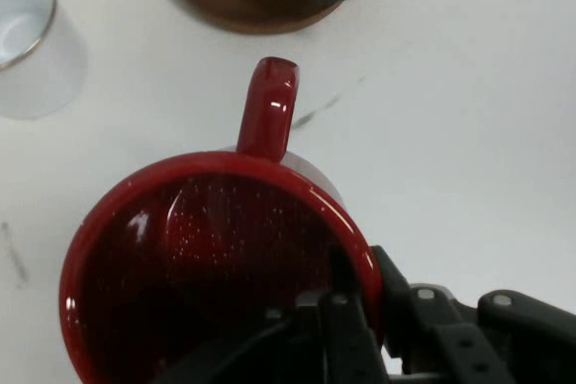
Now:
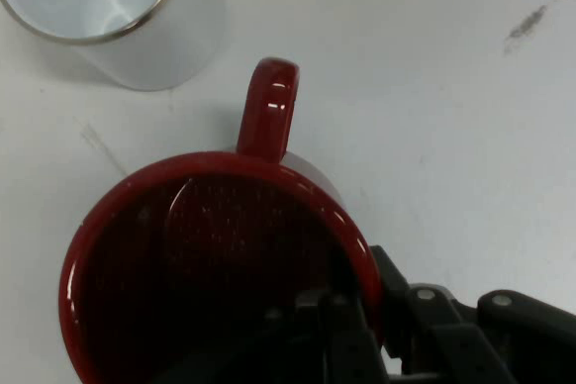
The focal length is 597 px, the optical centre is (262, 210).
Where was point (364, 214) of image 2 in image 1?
hidden
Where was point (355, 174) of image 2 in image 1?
hidden
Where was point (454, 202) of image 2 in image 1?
hidden
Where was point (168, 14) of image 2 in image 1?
[31, 64]
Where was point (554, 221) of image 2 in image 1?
hidden
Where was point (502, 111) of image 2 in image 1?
hidden
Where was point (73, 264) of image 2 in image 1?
moved
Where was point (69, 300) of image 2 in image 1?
moved
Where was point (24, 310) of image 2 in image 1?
out of view
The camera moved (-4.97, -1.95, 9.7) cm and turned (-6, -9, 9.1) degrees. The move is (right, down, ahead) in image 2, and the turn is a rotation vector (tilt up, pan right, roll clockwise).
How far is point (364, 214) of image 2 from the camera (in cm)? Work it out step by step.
Same point in image 1: hidden, so can't triangulate
Depth ≈ 27.8 cm
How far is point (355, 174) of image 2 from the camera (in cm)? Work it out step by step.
Same point in image 1: hidden, so can't triangulate
Depth ≈ 28.1 cm
